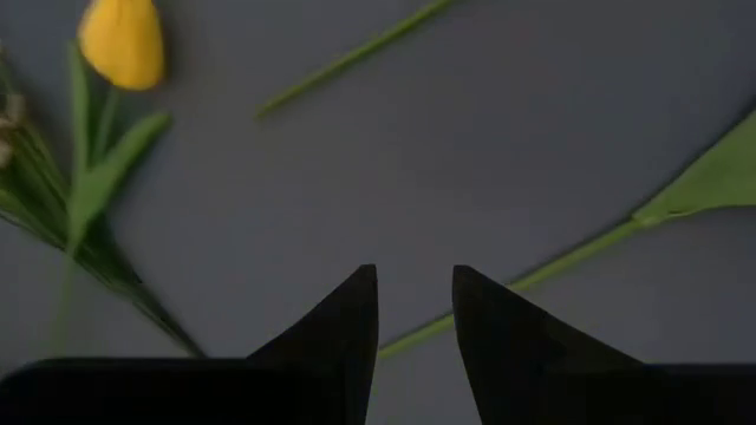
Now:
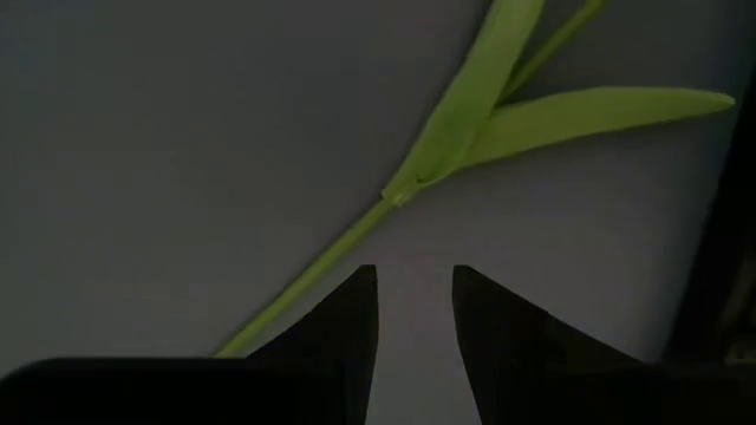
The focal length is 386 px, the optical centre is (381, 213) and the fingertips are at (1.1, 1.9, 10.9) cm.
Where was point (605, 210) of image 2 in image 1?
out of view
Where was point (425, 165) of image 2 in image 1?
[679, 201]
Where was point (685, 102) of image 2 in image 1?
out of view
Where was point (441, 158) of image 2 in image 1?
[697, 197]
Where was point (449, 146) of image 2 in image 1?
[708, 189]
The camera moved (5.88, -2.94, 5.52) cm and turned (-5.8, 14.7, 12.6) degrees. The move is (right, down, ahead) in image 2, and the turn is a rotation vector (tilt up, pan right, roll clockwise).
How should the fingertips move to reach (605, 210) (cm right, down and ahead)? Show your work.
Match in image 1: out of view, so can't triangulate
Depth ≈ 16.0 cm
Right of the camera = (x - centre x) * depth / focal length = (605 - 381) * 16.0 / 386 = 9.3 cm
Down from the camera = (y - centre y) * depth / focal length = (210 - 213) * 16.0 / 386 = -0.1 cm
From the fingertips = (right, down, depth) - fingertips = (9.3, -0.1, 16.0) - (1.1, 1.9, 10.9) = (8.2, -2.0, 5.1) cm
Is that point where the fingertips would close? no
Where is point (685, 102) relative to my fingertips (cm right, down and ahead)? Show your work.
Match in image 1: out of view, so can't triangulate
Depth ≈ 13.5 cm
Right of the camera ≈ 10.8 cm
Down from the camera ≈ -4.0 cm
From the fingertips = (right, down, depth) - fingertips = (10.8, -4.0, 13.5) - (1.1, 1.9, 10.9) = (9.7, -5.9, 2.6) cm
Is that point where the fingertips would close? no
